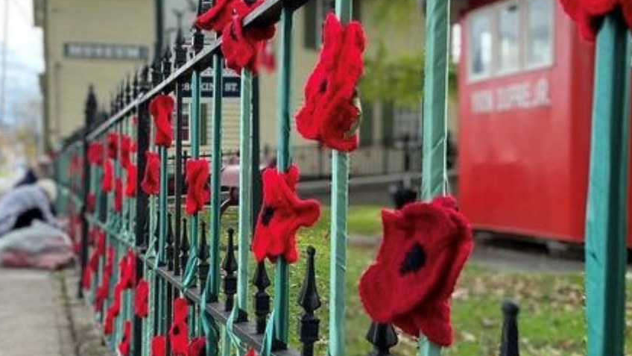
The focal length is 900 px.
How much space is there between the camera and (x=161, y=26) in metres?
8.36

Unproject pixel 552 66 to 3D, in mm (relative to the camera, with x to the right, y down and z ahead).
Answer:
(2800, -1330, 10768)

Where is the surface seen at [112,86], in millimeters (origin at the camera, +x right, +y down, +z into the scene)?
(-5673, -2548, 24621)

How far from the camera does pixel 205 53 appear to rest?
7.90 feet

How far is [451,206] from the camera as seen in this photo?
1120 mm

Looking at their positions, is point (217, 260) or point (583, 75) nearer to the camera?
point (217, 260)

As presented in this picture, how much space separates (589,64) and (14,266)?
6709 millimetres

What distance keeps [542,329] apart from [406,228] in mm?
5324

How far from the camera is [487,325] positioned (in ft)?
21.0

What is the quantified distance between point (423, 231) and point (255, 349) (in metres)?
0.89

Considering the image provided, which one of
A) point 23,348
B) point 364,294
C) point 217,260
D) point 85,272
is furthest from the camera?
point 85,272

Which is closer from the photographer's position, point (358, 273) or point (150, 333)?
point (150, 333)

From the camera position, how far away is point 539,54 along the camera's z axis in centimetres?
1122

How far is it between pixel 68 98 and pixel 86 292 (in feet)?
58.7

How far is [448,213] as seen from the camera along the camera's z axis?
110 centimetres

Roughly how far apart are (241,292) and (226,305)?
5.7 inches

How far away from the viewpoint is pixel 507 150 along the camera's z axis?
12.0 m

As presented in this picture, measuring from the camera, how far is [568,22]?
10385mm

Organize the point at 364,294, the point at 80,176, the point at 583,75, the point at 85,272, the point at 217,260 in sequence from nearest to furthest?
the point at 364,294
the point at 217,260
the point at 85,272
the point at 80,176
the point at 583,75

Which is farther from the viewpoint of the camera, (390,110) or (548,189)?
(390,110)

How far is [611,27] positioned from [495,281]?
817 cm

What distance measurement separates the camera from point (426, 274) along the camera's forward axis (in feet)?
3.70

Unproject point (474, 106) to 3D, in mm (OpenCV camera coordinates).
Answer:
(2231, -1015, 12793)
